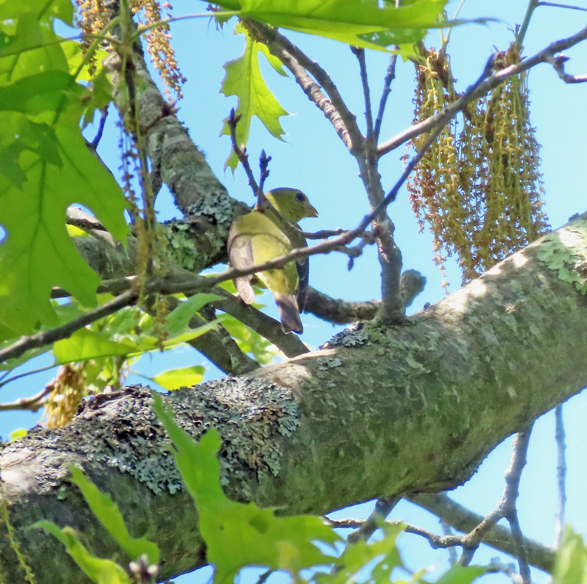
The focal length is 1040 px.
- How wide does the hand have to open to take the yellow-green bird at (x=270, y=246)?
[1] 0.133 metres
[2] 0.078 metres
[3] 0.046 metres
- [2] 0.078 metres
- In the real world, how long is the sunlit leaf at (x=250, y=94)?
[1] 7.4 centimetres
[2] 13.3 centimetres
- [2] 13.3 centimetres
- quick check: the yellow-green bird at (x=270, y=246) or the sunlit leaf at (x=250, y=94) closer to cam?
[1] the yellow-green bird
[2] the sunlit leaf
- [2] the sunlit leaf
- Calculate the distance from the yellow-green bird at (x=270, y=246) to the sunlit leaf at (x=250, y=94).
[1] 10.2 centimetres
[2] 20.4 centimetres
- [2] 20.4 centimetres
